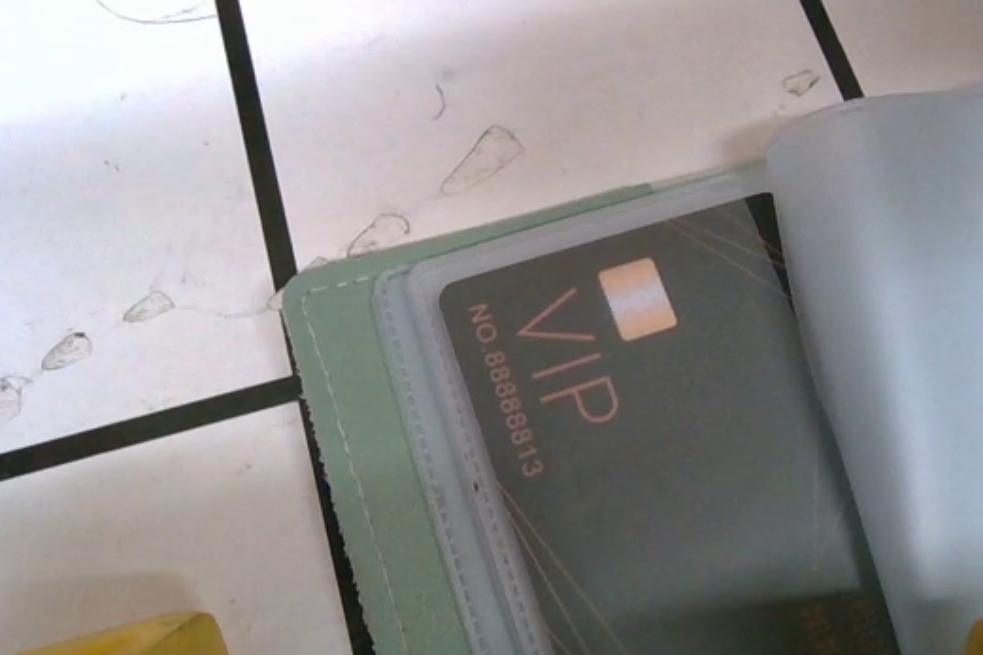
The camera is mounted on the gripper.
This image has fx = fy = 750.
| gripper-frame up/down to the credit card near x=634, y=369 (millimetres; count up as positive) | 28 |
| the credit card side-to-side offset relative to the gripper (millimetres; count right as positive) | 6 |
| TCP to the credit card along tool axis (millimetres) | 25 |
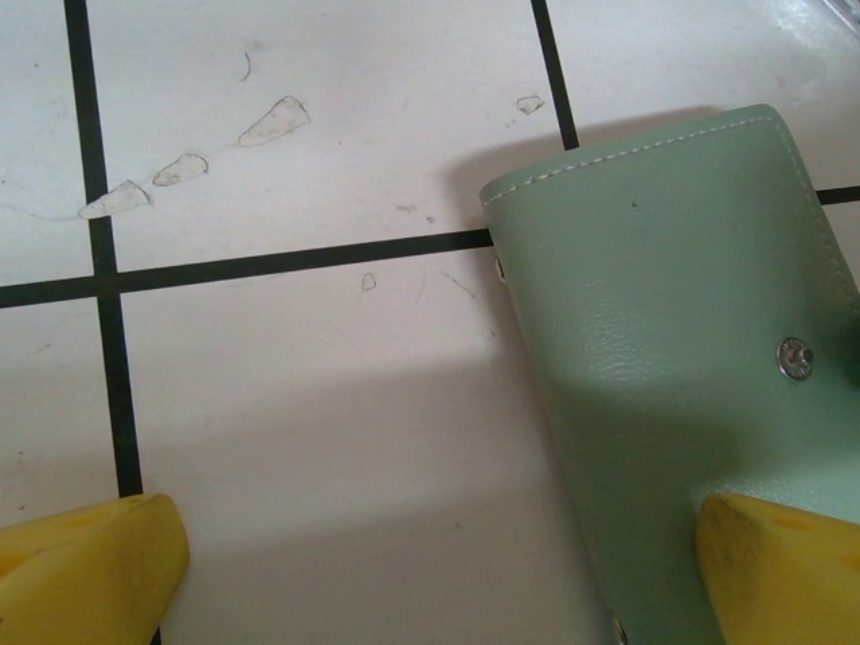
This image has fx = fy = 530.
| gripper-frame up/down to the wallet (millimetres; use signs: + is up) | 34 |
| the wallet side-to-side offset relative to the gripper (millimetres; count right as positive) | 46 |
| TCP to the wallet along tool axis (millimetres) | 24 |
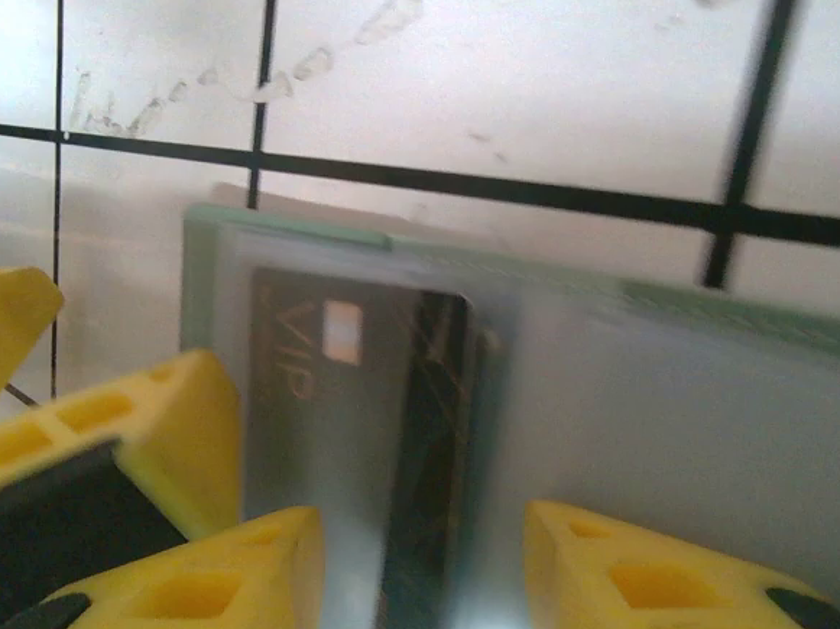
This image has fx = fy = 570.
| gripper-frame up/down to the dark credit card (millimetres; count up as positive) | 11 |
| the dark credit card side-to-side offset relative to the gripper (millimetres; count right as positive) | -12 |
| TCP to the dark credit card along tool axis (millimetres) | 24 |
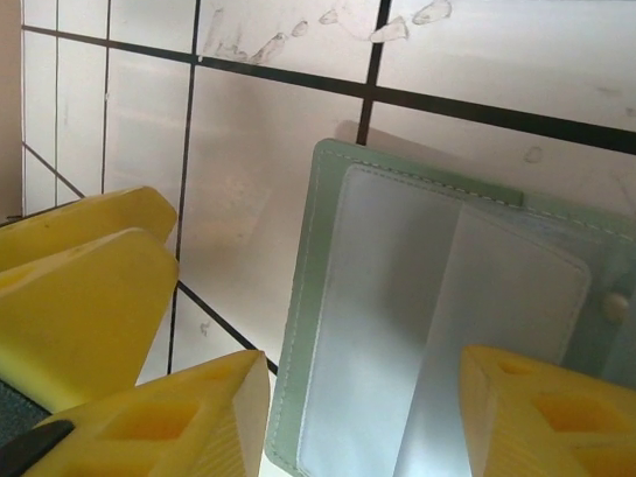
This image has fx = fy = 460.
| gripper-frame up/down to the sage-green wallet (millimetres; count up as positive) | 10 |
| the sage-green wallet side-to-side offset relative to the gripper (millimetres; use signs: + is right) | 16 |
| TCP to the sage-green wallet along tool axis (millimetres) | 25 |
